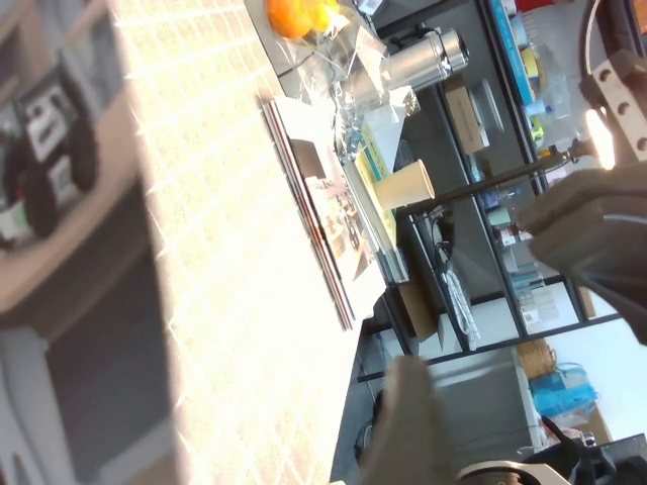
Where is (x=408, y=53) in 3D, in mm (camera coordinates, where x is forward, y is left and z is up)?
(1016, -147, 328)

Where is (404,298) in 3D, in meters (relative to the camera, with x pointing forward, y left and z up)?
(2.243, -0.313, -0.175)

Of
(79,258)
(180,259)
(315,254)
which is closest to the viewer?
(79,258)

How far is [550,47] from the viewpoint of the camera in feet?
8.059

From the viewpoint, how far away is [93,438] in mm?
313

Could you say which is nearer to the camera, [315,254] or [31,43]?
[31,43]

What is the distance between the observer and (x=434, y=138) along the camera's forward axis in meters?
2.380

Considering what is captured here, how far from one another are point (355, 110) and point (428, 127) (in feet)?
4.744

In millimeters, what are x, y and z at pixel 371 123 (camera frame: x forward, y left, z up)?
(1072, -91, 224)

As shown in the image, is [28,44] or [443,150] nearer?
[28,44]

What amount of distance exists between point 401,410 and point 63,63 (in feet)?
1.235

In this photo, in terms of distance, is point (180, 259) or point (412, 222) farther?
point (412, 222)

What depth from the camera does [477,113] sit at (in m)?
2.278

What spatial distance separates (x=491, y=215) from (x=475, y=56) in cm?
60.4

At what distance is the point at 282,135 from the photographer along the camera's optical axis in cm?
70.6

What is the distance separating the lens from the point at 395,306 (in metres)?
2.272

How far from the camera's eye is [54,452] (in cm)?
30.4

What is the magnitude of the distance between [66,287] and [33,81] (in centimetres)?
13.9

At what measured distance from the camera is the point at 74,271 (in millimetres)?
343

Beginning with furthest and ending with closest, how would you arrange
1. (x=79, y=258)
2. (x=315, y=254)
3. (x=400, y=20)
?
(x=400, y=20) → (x=315, y=254) → (x=79, y=258)

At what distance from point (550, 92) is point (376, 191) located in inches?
67.87

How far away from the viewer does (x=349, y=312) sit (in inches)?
28.74

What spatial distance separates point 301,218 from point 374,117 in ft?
1.385
